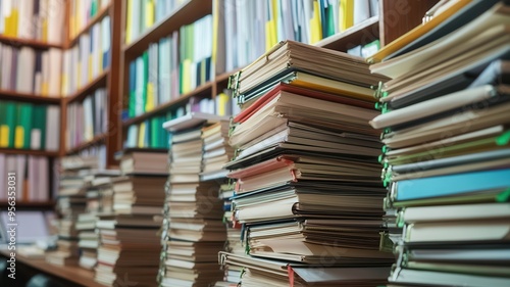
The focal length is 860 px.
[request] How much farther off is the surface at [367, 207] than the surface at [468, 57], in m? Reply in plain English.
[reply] Seen from the camera, the surface at [367, 207] lies further off than the surface at [468, 57] by about 0.44m.
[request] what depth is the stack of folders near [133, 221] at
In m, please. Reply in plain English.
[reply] From where the picture was taken, the stack of folders near [133, 221] is about 3.65m away.
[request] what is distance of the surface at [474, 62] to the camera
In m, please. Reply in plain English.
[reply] The surface at [474, 62] sits 2.23m from the camera.
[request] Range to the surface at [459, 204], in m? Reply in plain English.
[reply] The surface at [459, 204] appears at a camera distance of 2.26m.
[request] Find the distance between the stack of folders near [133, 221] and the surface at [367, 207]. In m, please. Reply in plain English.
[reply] The distance from the stack of folders near [133, 221] to the surface at [367, 207] is 1.30m.
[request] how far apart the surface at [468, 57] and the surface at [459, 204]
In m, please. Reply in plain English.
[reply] The 3D distance between the surface at [468, 57] and the surface at [459, 204] comes to 0.39m.
